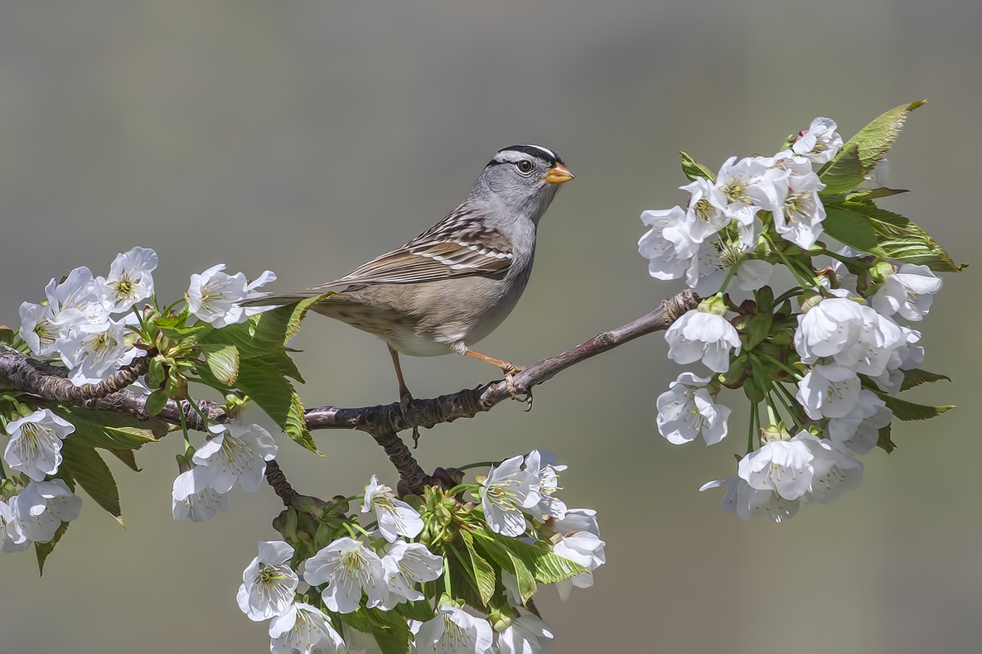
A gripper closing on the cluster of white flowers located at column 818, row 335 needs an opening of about 4.5 in.
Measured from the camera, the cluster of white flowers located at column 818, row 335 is 18.4 in away.
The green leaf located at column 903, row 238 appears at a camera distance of 19.6 in.
